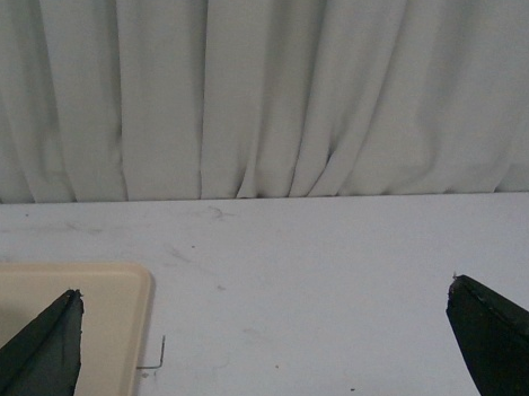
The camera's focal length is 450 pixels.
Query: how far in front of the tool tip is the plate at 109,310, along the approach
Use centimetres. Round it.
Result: 26 centimetres
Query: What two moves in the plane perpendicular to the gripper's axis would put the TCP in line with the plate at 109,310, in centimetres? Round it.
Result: left by 11 centimetres; down by 26 centimetres
